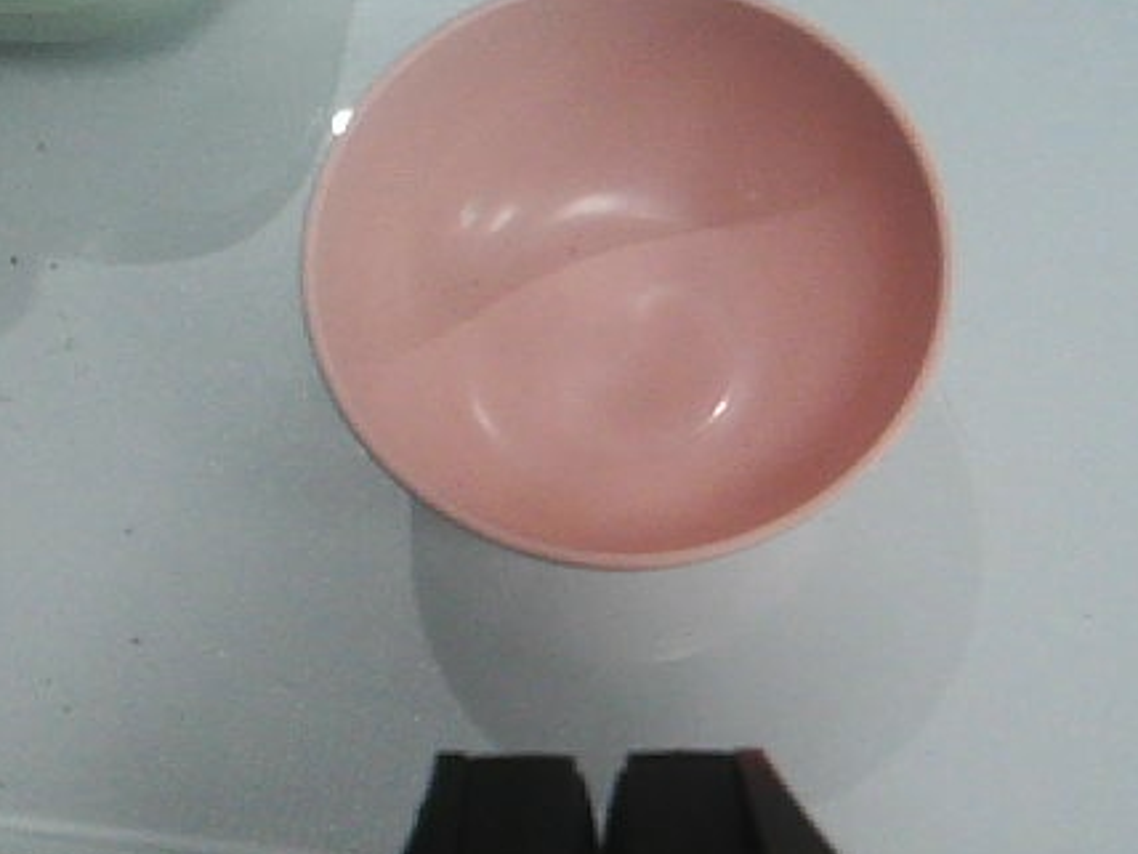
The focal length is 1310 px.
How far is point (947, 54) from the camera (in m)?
0.35
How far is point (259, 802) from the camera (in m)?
0.30
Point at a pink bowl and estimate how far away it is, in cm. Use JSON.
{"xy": [623, 262], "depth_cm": 32.5}
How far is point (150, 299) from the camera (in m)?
0.34
